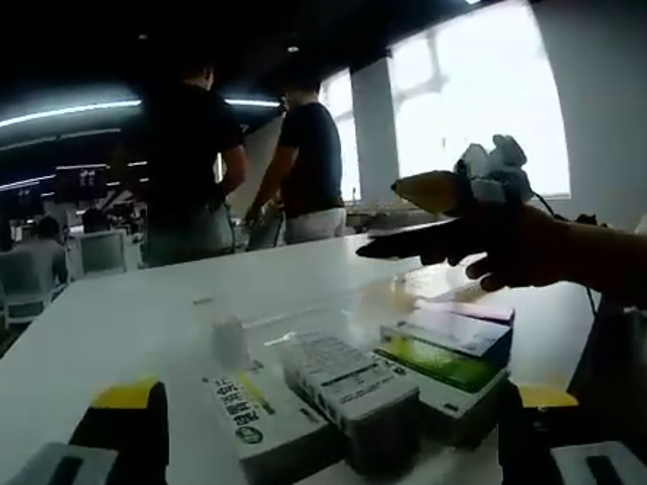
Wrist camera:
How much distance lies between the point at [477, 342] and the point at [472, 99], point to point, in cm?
249.1 cm.
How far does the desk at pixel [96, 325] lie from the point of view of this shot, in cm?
45.8 cm.
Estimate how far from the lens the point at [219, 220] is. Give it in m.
1.255 m.
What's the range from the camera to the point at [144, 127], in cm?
102.7 cm.
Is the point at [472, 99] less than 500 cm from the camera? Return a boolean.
True
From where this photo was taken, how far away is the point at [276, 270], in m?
0.837 m.
